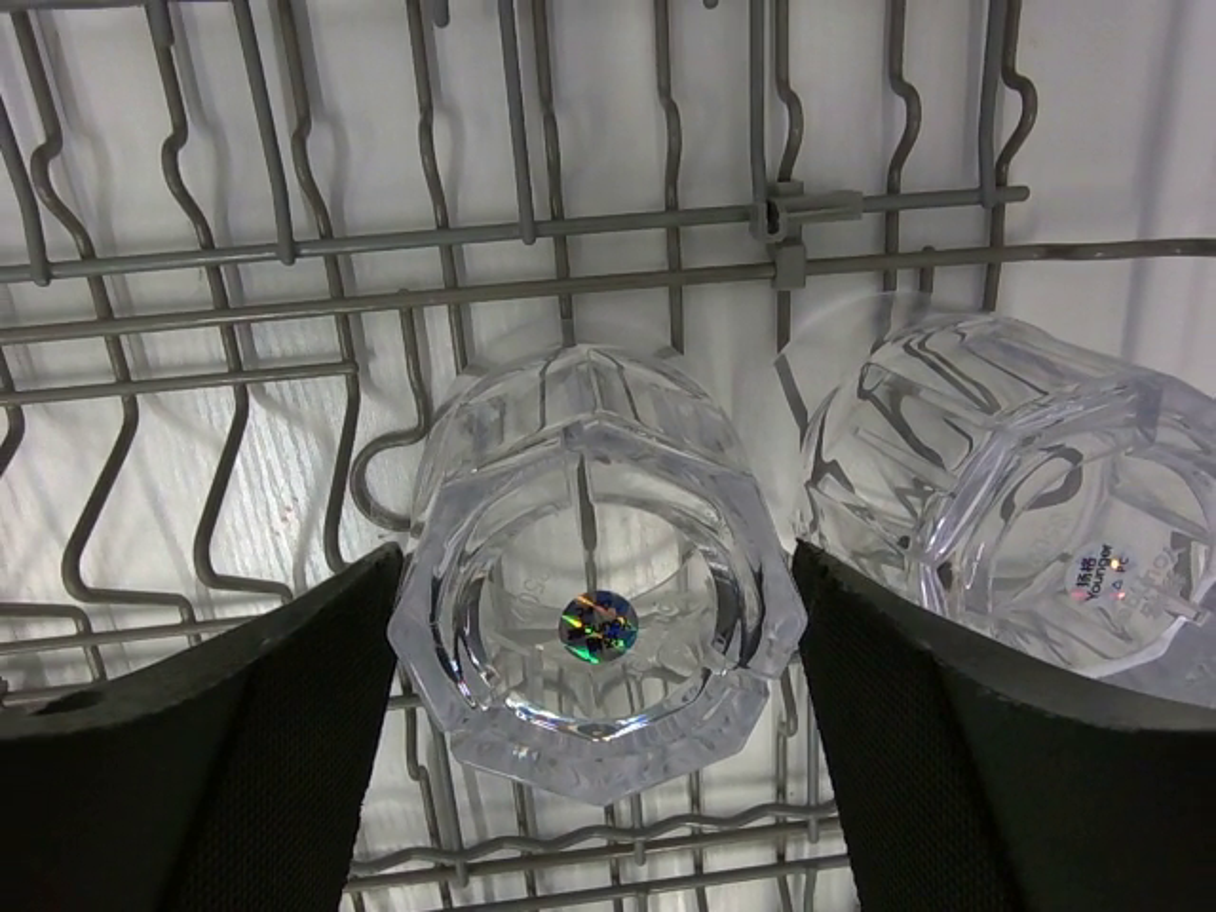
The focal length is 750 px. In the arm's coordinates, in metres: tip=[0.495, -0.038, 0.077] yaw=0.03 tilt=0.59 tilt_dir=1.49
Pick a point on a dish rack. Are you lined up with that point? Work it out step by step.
Dish rack: at (225, 352)
Where the gripper would land: (594, 561)
Error right in the image ≈ -0.091 m
Error up in the image ≈ 0.035 m
Image right, in the arm's axes = (cos(yaw), sin(yaw)) = (cos(0.03), sin(0.03)) = (1.000, 0.030)
Image up, in the arm's axes = (-sin(yaw), cos(yaw)) = (-0.030, 1.000)
Move = error right · image right + error up · image up = -0.091 · (1.000, 0.030) + 0.035 · (-0.030, 1.000) = (-0.092, 0.032) m
New position = tip + move = (0.495, -0.038) + (-0.092, 0.032) = (0.403, -0.006) m
Length of the move = √((-0.092)² + 0.032²) = 0.097 m
Lined up (within 0.02 m)? 0.097 ≥ 0.02, so no
